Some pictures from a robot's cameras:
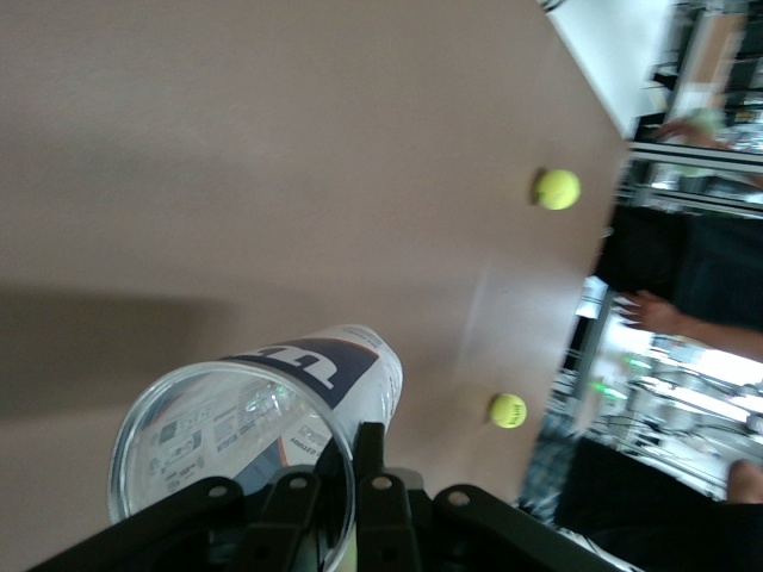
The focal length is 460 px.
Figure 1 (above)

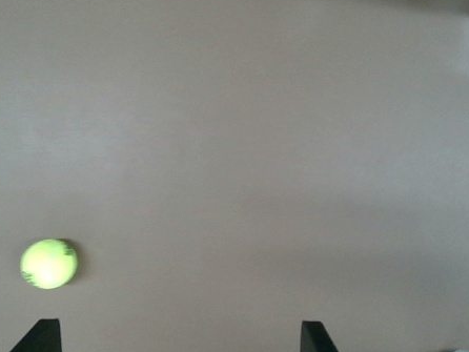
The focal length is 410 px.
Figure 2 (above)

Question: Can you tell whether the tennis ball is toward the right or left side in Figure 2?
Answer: Left

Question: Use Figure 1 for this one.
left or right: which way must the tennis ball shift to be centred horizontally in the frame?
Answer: Left

